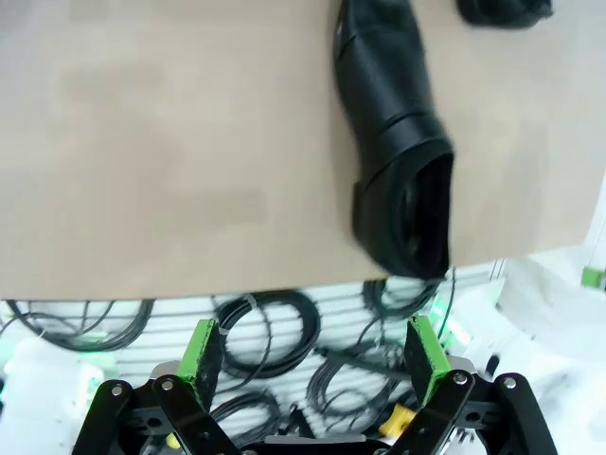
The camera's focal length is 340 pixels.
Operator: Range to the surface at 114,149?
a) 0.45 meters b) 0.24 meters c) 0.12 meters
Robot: b) 0.24 meters
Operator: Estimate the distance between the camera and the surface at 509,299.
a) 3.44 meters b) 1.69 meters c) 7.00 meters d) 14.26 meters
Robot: b) 1.69 meters
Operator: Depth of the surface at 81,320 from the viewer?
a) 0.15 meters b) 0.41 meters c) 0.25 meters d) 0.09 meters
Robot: b) 0.41 meters
